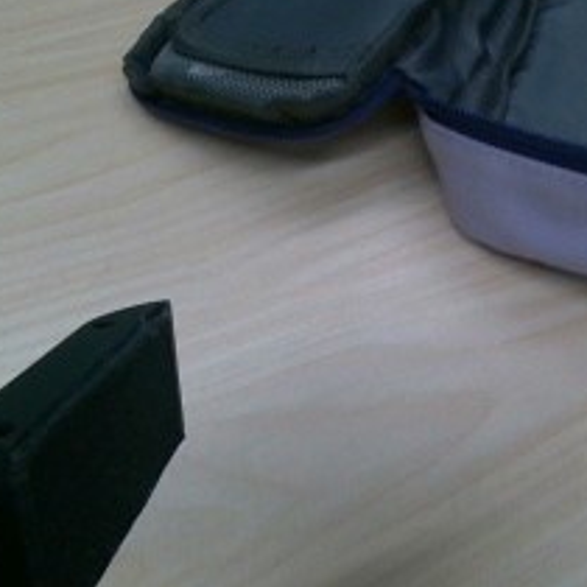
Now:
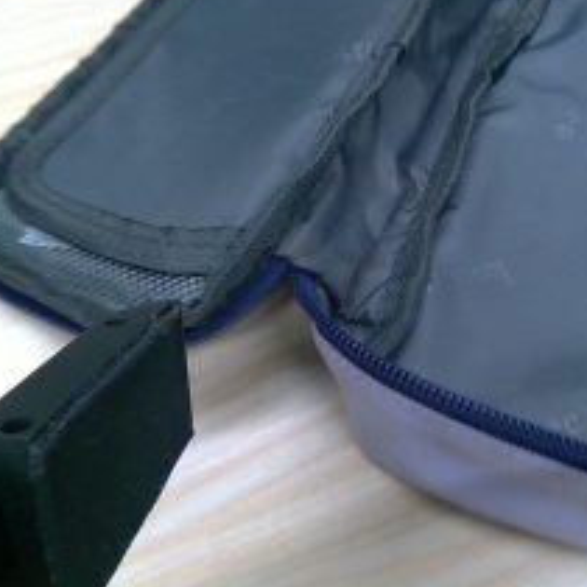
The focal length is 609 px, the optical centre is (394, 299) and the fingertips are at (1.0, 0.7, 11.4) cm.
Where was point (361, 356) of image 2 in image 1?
[469, 126]
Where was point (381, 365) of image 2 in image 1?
[485, 129]
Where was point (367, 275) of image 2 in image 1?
[459, 103]
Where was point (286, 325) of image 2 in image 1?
[393, 149]
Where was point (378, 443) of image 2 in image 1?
[477, 209]
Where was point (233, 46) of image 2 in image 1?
out of view
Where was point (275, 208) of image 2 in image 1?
[396, 29]
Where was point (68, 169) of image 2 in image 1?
[223, 24]
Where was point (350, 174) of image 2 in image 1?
[445, 29]
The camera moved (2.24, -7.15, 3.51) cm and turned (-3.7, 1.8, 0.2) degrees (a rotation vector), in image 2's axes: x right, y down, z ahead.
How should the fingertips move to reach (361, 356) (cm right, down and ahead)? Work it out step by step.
In image 1: (469, 126)
Lens distortion: small
With the camera's turn undone = (469, 126) rotated by (3.7, -1.8, -0.2) degrees = (450, 83)
Disparity in y = 83 - 356 = -273 px
Pixels from centre = 83 - 299 = -216 px
Depth = (focal length · move down - pixels from centre · move ahead) / disparity = (609 · (-7.15) - (-216) · 3.51) / (-273) = (-4354.35 - (-758.16)) / (-273) = -3596.19 / (-273) = 13.2 cm
Right of the camera = (x - centre x) · depth / focal length = (361 - 394) · 13.2 / 609 = -0.7 cm
Down from the camera = (y - centre y) · depth / focal length = (356 - 299) · 13.2 / 609 = 1.2 cm
Offset = (right, down, depth) - fingertips = (-0.7, 1.2, 13.2) - (1.0, 0.7, 11.4) = (-1.7, 0.5, 1.8) cm
Between the fingers? no
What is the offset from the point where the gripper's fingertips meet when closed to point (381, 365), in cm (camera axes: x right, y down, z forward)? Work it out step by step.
In image 1: (485, 129)
Lens distortion: small
With the camera's turn undone = (485, 129) rotated by (3.7, -1.8, -0.2) degrees = (467, 86)
Disparity in y = 86 - 365 = -279 px
Pixels from centre = 86 - 299 = -213 px
Depth = (focal length · move down - pixels from centre · move ahead) / disparity = (609 · (-7.15) - (-213) · 3.51) / (-279) = (-4354.35 - (-747.63)) / (-279) = -3606.72 / (-279) = 12.9 cm
Right of the camera = (x - centre x) · depth / focal length = (381 - 394) · 12.9 / 609 = -0.3 cm
Down from the camera = (y - centre y) · depth / focal length = (365 - 299) · 12.9 / 609 = 1.4 cm
Offset = (right, down, depth) - fingertips = (-0.3, 1.4, 12.9) - (1.0, 0.7, 11.4) = (-1.3, 0.7, 1.5) cm
Between the fingers? maybe
